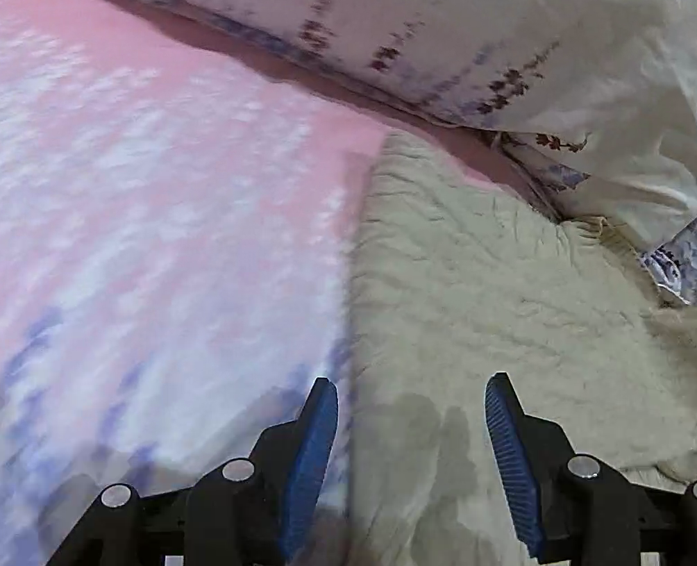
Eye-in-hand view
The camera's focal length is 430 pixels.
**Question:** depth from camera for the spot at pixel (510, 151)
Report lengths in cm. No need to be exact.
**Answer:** approximately 26cm

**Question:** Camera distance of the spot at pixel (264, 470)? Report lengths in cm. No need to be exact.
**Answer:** approximately 8cm

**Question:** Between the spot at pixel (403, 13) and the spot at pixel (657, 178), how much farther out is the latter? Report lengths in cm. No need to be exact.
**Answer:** approximately 5cm

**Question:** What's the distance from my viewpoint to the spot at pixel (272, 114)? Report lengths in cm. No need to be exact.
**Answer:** approximately 19cm

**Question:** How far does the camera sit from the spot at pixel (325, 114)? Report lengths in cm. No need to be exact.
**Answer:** approximately 20cm

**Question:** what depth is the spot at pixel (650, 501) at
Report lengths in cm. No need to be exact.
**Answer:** approximately 6cm

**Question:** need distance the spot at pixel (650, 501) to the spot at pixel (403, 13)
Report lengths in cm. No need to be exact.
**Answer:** approximately 20cm

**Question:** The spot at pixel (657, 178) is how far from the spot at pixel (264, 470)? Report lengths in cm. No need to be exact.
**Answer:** approximately 28cm

